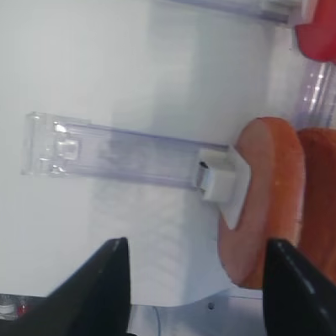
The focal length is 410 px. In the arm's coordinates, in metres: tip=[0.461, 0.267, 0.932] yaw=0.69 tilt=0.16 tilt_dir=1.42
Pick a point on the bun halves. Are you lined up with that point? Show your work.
Bun halves: at (296, 204)
Where the gripper would land: (165, 139)
Error right in the picture ≈ 0.054 m
Error up in the picture ≈ -0.012 m
Picture right, in the arm's axes = (cos(yaw), sin(yaw)) = (cos(0.69), sin(0.69)) = (0.771, 0.637)
Picture up, in the arm's axes = (-sin(yaw), cos(yaw)) = (-0.637, 0.771)
Move = error right × picture right + error up × picture up = 0.054 × (0.771, 0.637) + (-0.012) × (-0.637, 0.771) = (0.049, 0.025) m
Goal = tip + move = (0.461, 0.267) + (0.049, 0.025) = (0.510, 0.292) m
Length of the move = √(0.049² + 0.025²) = 0.055 m
Lined up (within 0.02 m)? 0.055 ≥ 0.02, so no
